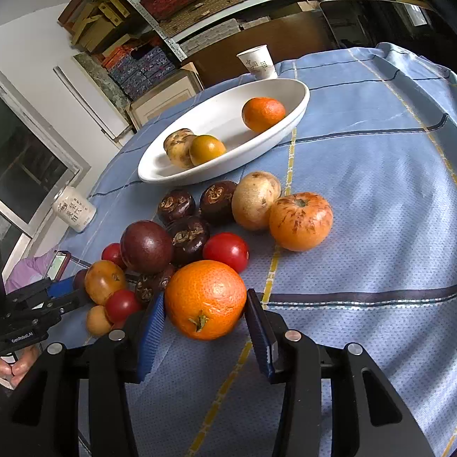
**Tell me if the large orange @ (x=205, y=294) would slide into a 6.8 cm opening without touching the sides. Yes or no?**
yes

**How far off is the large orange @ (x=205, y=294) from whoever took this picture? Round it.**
10 cm

